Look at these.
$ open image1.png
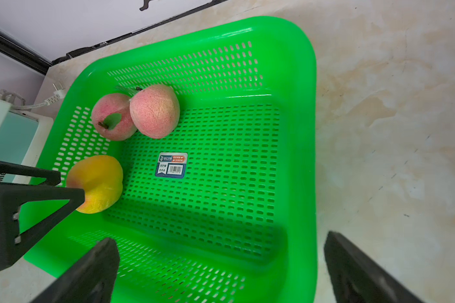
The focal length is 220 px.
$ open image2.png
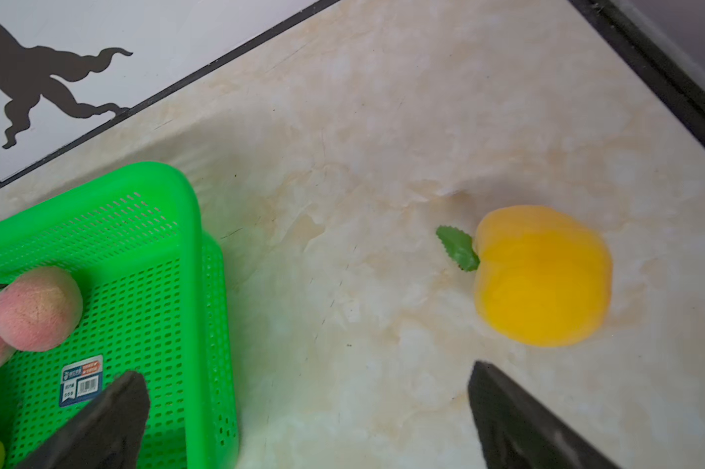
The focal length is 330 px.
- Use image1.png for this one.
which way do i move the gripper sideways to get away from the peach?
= right
